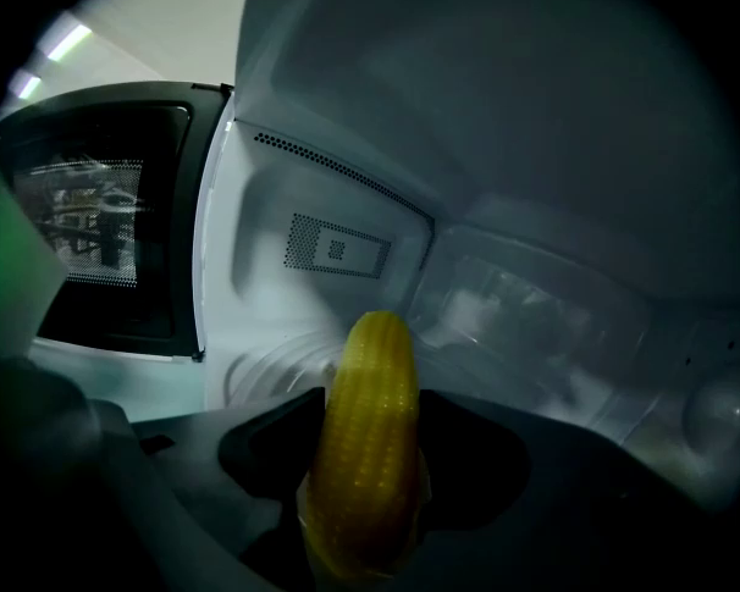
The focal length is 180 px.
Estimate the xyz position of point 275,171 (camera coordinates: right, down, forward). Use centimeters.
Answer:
(-7.2, -9.4, 11.6)

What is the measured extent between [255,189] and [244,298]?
0.292 ft

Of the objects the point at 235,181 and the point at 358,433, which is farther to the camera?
the point at 235,181

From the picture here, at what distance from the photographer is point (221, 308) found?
0.13 m

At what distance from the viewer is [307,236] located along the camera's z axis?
0.17m

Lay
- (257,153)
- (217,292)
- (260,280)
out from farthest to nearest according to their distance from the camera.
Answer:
(260,280), (217,292), (257,153)

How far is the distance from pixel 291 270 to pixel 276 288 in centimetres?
2.3

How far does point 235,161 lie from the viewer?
9.1 centimetres

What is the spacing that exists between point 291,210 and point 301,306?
0.316ft

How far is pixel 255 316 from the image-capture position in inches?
6.10

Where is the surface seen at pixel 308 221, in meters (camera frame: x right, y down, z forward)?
(-0.058, -0.070, 0.162)

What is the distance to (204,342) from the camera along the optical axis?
0.437 feet

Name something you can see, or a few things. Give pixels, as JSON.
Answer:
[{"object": "corn", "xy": [375, 370]}, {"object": "microwave", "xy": [338, 242]}, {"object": "glass tray", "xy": [266, 372]}]

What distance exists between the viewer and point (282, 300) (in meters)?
0.17

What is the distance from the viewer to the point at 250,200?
0.12 meters

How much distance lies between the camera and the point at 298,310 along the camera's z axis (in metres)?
0.19

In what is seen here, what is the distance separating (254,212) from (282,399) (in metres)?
0.13

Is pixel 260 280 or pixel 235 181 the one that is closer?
pixel 235 181
